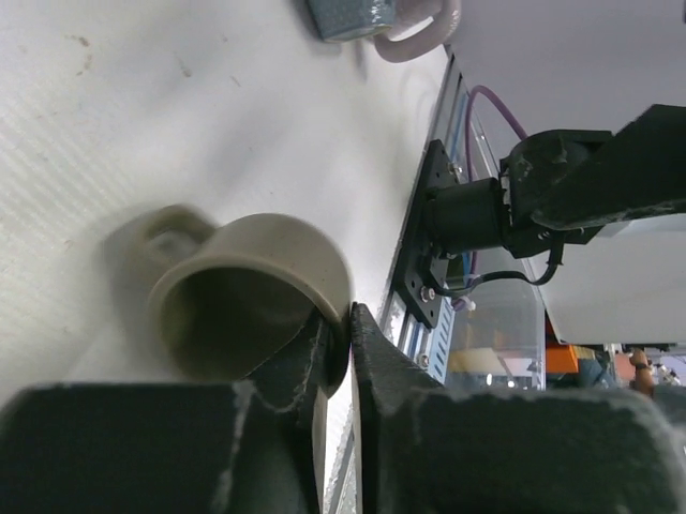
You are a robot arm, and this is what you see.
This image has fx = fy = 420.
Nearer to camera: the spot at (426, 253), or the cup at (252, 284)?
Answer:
The cup at (252, 284) is the nearer one.
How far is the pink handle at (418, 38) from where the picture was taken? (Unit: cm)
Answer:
The camera is 30 centimeters from the pink handle at (418, 38).
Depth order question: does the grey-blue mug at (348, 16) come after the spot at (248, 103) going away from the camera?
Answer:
yes
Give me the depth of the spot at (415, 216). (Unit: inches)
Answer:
Roughly 14 inches.
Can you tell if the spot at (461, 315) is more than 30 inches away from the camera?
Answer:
no
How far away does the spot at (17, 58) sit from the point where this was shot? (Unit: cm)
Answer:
The camera is 13 centimeters from the spot at (17, 58).
